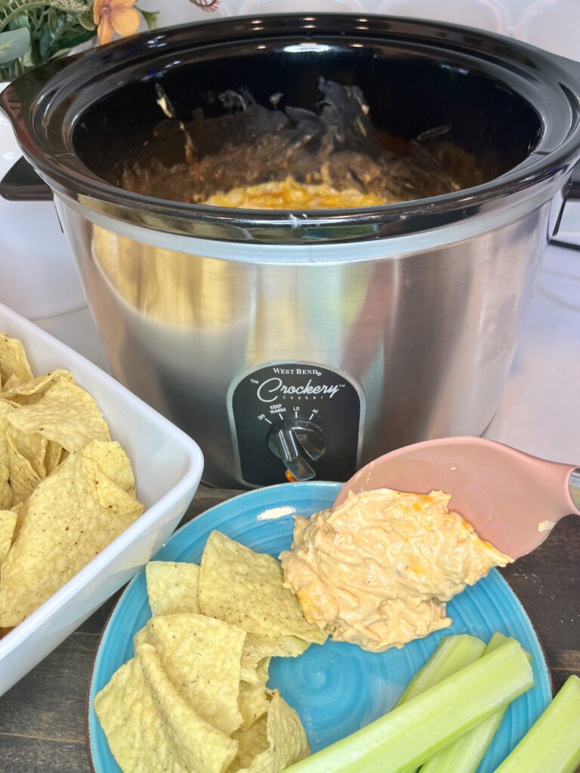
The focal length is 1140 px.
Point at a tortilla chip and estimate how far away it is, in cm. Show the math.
Location: (251, 591)
Endpoints: (204, 554), (322, 642)
Apparent span = sqrt((322 - 204)^2 + (642 - 554)^2) = 147 px
True span ≈ 7.7 cm
Distance from the camera = focal length * true span / apparent span = 1140 * 7.7 / 147 = 59.7 cm
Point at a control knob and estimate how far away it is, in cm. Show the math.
Location: (297, 446)
Endpoints: (282, 420), (314, 476)
Apparent span = sqrt((314 - 282)^2 + (476 - 420)^2) = 64 px
True span ≈ 3.6 cm
Distance from the camera = focal length * true span / apparent span = 1140 * 3.6 / 64 = 64.1 cm
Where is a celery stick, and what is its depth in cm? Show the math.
Location: (444, 663)
Endpoints: (393, 706), (478, 639)
Apparent span = sqrt((478 - 393)^2 + (706 - 639)^2) = 108 px
True span ≈ 5.6 cm
Distance from the camera = focal length * true span / apparent span = 1140 * 5.6 / 108 = 59.1 cm
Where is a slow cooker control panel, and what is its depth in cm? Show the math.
Location: (295, 423)
Endpoints: (230, 418), (359, 427)
Apparent span = sqrt((359 - 230)^2 + (427 - 418)^2) = 129 px
True span ≈ 7.1 cm
Distance from the camera = focal length * true span / apparent span = 1140 * 7.1 / 129 = 62.7 cm
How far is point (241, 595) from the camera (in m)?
0.596
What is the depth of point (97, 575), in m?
0.556
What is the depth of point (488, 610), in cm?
60.8
